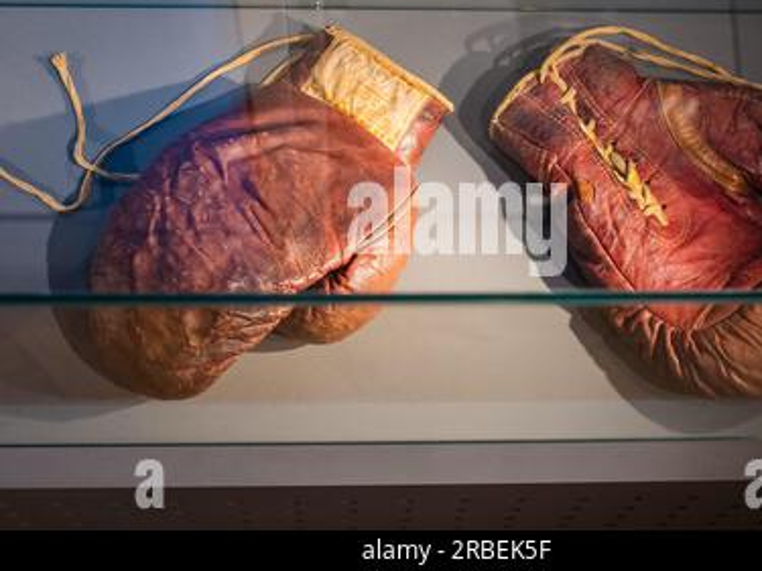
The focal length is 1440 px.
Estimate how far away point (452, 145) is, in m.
0.93
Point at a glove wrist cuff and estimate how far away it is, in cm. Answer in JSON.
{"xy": [376, 92], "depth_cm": 95.3}
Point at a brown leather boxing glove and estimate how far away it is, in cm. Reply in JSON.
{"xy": [685, 208], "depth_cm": 94.5}
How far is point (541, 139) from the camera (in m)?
0.94
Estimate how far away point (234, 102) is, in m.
0.92
